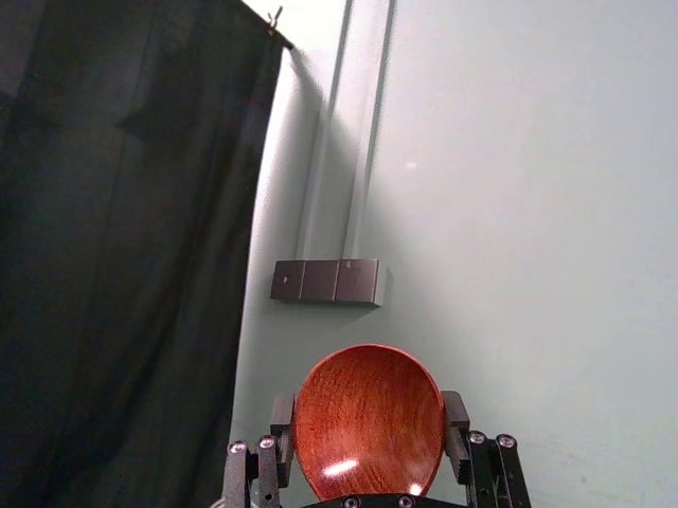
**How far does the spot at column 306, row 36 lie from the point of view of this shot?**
Close to 113.6 cm.

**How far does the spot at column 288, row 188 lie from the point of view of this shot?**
Close to 102.1 cm.

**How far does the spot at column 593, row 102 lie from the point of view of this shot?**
Close to 68.7 cm.

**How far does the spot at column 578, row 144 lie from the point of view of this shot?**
Close to 68.4 cm.

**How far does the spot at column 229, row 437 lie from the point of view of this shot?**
Close to 92.2 cm.

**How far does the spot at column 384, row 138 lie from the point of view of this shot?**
Close to 91.0 cm.

